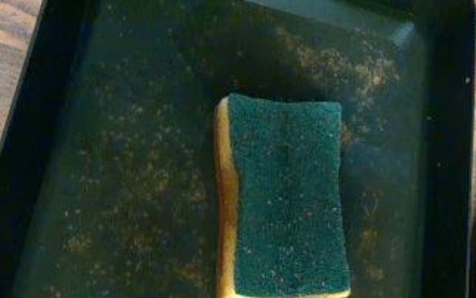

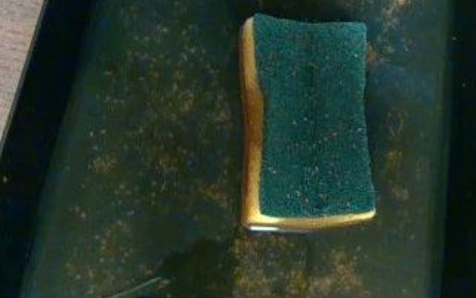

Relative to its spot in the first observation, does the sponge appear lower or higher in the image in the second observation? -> higher
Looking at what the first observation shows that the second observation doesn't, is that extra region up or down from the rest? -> up
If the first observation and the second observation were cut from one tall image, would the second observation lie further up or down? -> down
